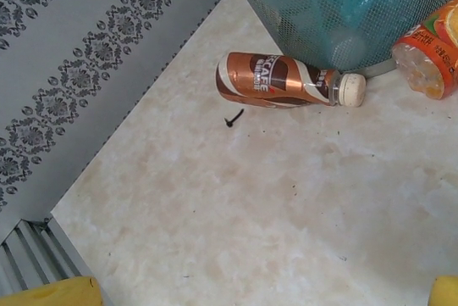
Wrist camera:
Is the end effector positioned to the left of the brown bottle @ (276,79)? yes
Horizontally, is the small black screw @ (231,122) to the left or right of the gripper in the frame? left
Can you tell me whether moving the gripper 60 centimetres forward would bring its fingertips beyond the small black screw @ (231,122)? yes
